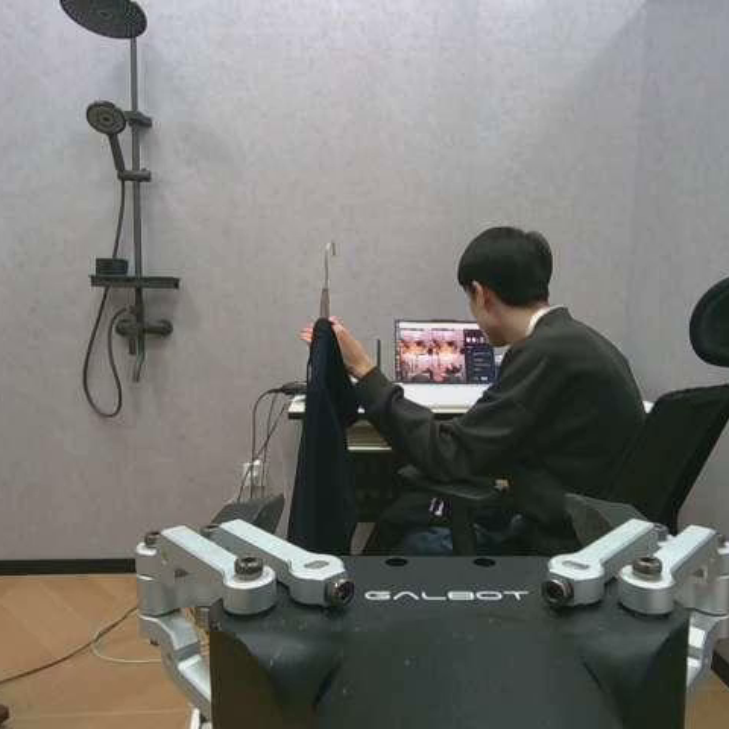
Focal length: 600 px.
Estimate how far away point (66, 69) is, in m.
2.02
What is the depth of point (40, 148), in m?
2.05
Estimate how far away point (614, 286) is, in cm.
227.2
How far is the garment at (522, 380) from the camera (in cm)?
120.0
